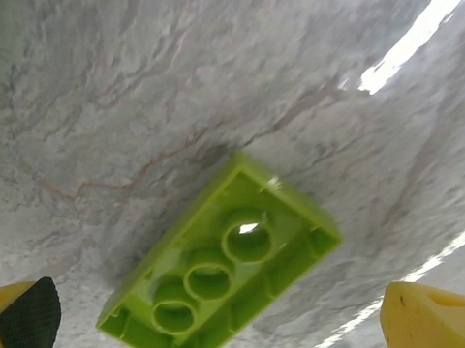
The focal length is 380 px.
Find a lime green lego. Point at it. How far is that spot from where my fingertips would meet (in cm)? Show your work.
Where the fingertips would meet: pixel (216, 304), depth ≈ 9.3 cm
Lime green lego: pixel (250, 236), depth ≈ 9.7 cm
Ahead = object depth - fingertip depth = 9.7 - 9.3 = 0.4 cm
Right of the fingertips ≈ 0.9 cm
Down from the fingertips ≈ -1.6 cm
Total distance = sqrt(ahead^2 + right^2 + down^2) = sqrt(0.4^2 + 0.9^2 + (-1.6)^2) = 1.9 cm
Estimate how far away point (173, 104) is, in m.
0.091
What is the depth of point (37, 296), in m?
0.085
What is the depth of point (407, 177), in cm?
9.6
